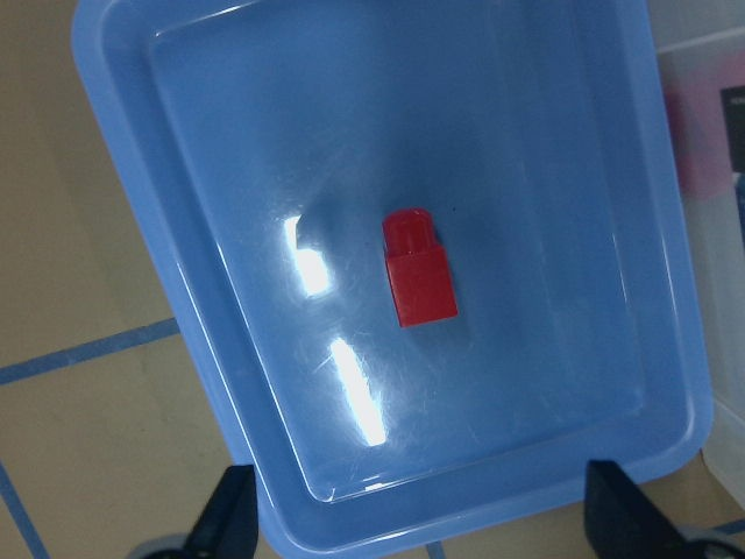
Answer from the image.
wrist frame vert delta from the gripper's centerline to the red block - up: 5.8 cm
distance camera to the red block - 27.3 cm
